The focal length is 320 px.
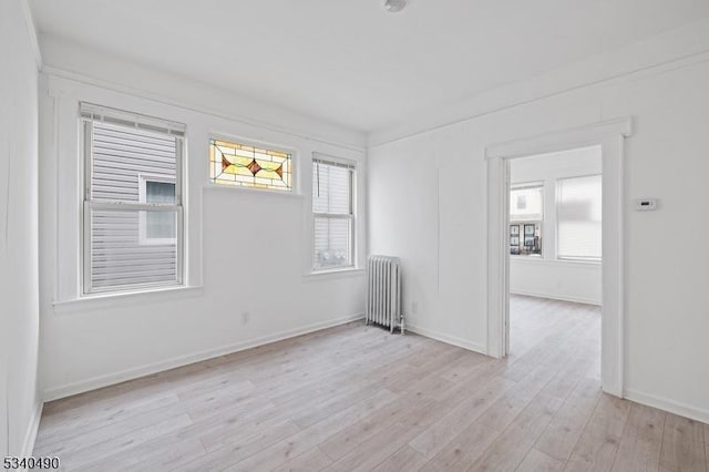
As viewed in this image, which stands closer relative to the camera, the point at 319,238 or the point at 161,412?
the point at 161,412

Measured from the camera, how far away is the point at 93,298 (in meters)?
2.57

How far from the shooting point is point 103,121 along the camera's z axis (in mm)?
2646

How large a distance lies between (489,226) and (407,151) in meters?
1.47

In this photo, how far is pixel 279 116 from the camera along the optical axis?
3.71m

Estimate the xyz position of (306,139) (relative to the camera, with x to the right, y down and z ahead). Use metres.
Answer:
(-0.60, -1.21, 3.98)

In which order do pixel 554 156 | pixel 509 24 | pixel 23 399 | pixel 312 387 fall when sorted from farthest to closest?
pixel 554 156, pixel 312 387, pixel 509 24, pixel 23 399

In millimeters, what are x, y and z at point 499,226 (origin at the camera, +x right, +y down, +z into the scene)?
(1460, -95, 3225)

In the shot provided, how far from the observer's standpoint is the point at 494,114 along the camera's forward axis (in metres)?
3.25

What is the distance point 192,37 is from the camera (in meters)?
2.40

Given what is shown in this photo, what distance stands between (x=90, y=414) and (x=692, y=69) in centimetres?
483

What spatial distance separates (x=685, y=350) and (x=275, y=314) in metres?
3.56

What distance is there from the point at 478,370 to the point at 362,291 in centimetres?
202

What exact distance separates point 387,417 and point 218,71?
3191mm

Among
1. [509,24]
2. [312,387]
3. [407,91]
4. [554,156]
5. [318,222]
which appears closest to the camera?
[509,24]

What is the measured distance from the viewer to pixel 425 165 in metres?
3.88

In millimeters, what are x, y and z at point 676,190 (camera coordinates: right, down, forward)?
(2286, -327, 2268)

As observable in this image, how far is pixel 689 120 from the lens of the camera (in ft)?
7.27

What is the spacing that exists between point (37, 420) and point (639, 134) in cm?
470

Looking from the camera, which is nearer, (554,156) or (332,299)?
(332,299)

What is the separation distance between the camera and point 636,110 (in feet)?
7.97

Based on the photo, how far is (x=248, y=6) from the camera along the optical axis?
81.5 inches

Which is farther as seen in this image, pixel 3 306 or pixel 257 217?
pixel 257 217
